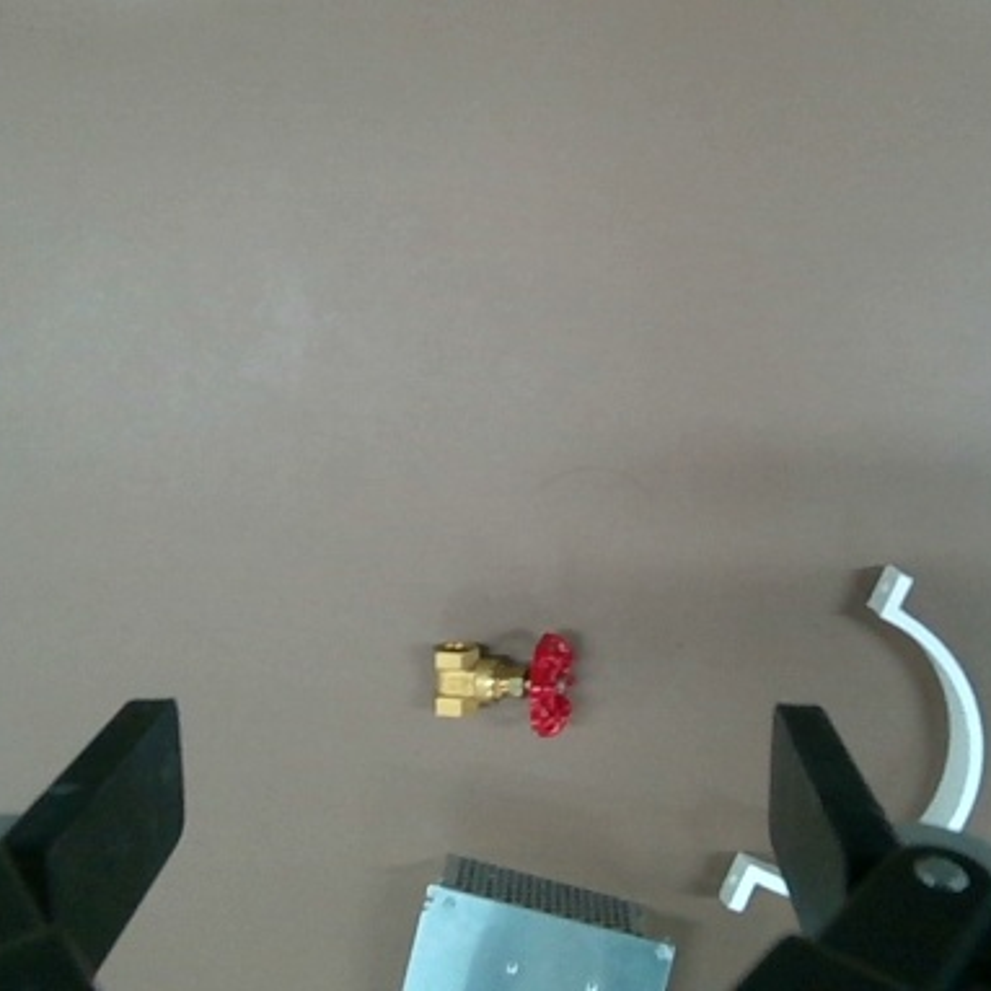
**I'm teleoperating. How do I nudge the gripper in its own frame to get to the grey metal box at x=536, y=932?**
9 mm to the right, 247 mm down and 322 mm forward

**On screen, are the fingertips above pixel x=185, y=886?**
yes

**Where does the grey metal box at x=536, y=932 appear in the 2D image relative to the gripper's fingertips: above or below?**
below

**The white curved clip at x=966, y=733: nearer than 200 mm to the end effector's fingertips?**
no

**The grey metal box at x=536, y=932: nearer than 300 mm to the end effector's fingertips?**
no

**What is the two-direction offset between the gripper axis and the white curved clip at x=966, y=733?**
233 mm to the right and 153 mm down

